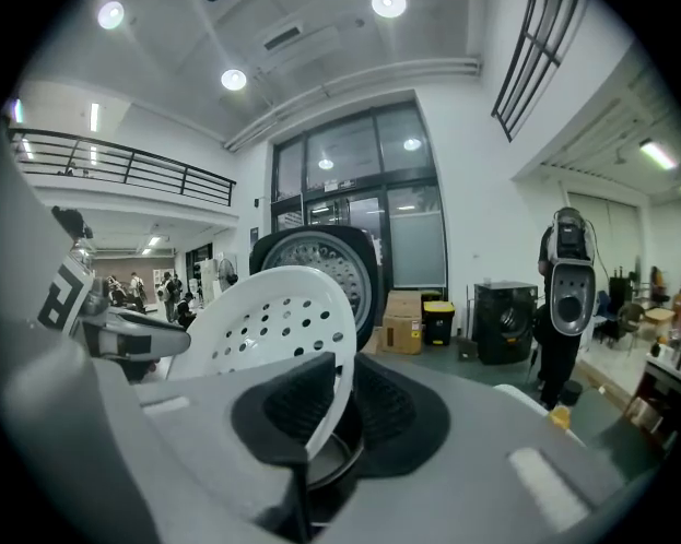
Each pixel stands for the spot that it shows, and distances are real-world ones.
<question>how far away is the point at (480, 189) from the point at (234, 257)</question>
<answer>Around 5.09m</answer>
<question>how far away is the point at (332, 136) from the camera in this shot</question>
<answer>Around 2.93m</answer>
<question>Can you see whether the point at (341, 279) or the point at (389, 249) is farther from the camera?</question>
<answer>The point at (389, 249)</answer>
